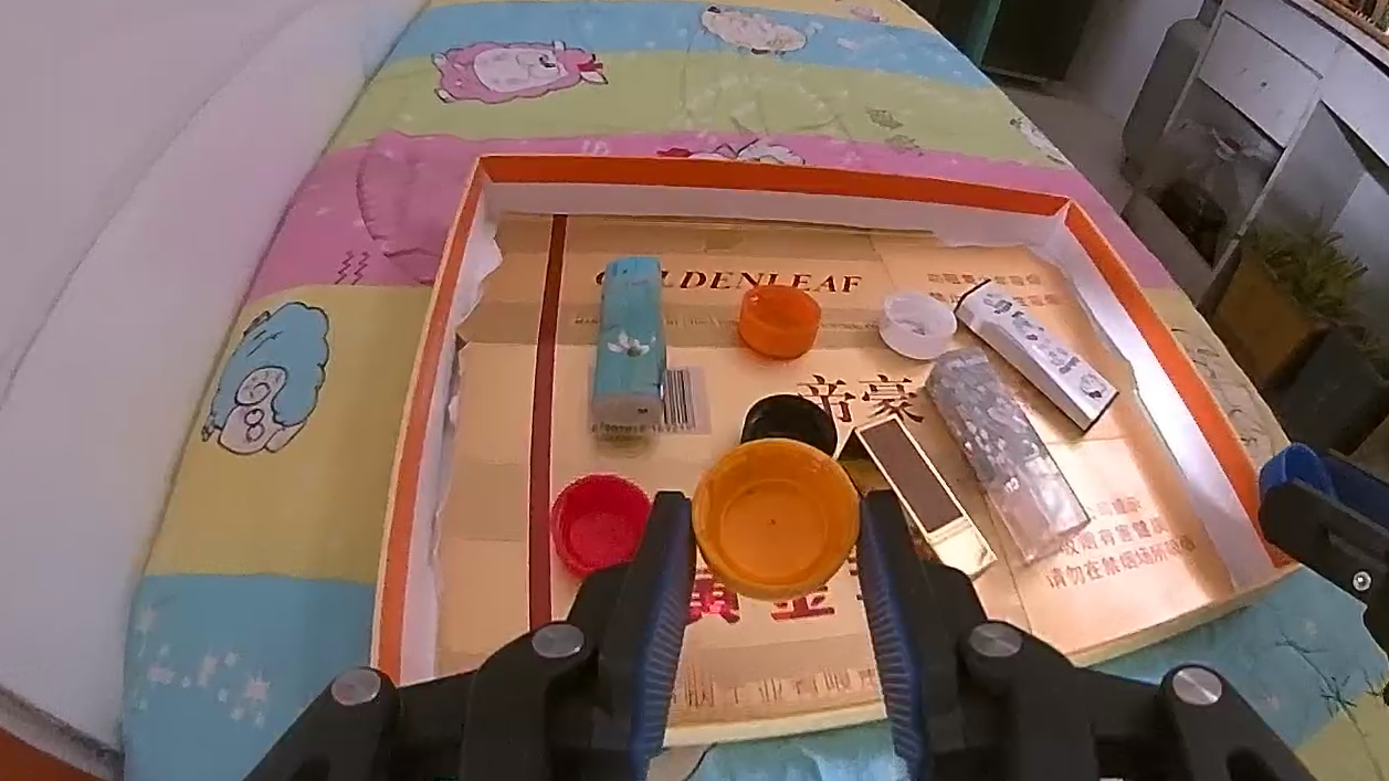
[INFO] the orange cap at [777, 513] grip opening (centimeters): 3.0
[INFO] more distant: the orange cap at [777, 513] or the orange-rimmed shallow box: orange-rimmed shallow box
